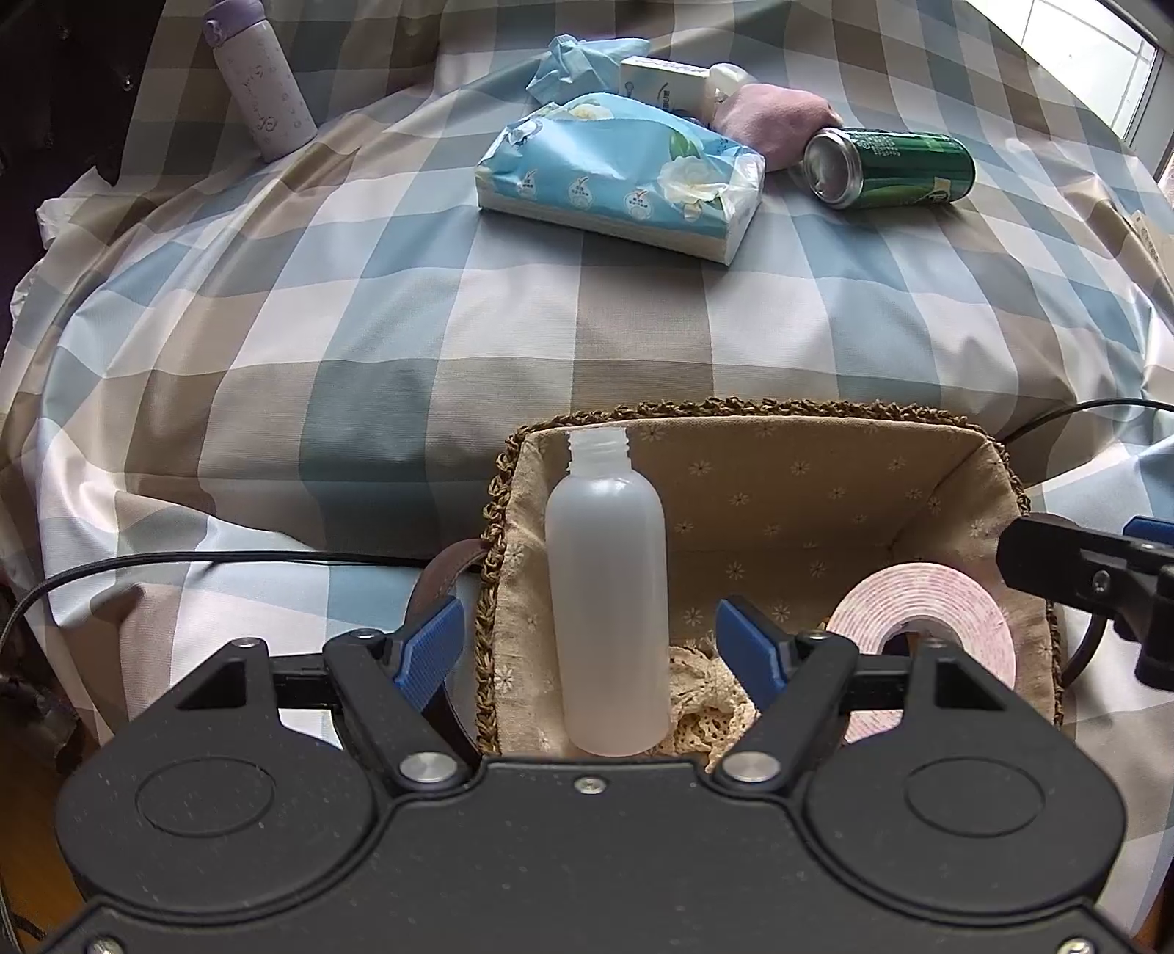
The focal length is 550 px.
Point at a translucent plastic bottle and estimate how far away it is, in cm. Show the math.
Position in the image: (607, 610)
Edge pixels: (550, 594), (668, 590)
Size in the image = √((668 - 550)² + (594 - 590)²) = 118 px
Real size ≈ 4.2 cm
Depth = focal length × real size / size in the image = 550 × 4.2 / 118 = 19.6 cm
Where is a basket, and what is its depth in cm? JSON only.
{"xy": [742, 413], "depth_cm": 20.8}
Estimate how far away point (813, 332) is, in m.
0.244
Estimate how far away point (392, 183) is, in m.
0.325
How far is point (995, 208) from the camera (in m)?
0.321
